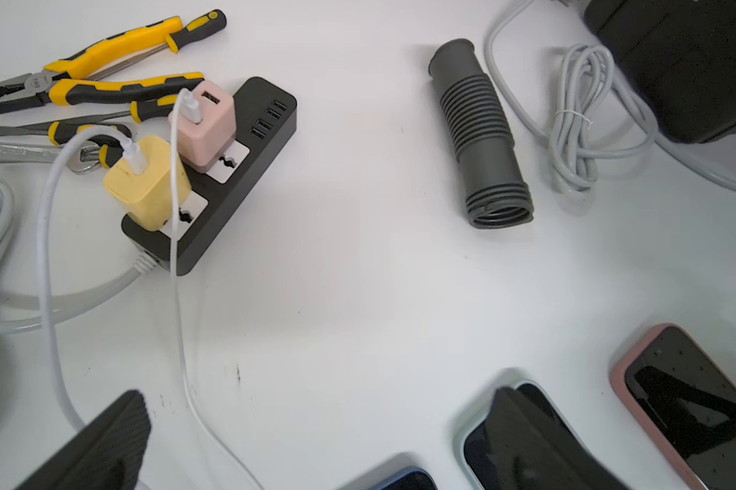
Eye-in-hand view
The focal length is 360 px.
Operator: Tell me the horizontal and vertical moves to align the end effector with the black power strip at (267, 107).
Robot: 0.043 metres left, 0.020 metres up
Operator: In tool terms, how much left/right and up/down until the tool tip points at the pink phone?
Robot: 0.263 metres right, 0.151 metres down
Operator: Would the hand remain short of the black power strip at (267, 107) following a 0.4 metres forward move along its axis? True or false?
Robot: false
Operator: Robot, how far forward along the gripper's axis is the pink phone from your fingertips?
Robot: 0.089 metres
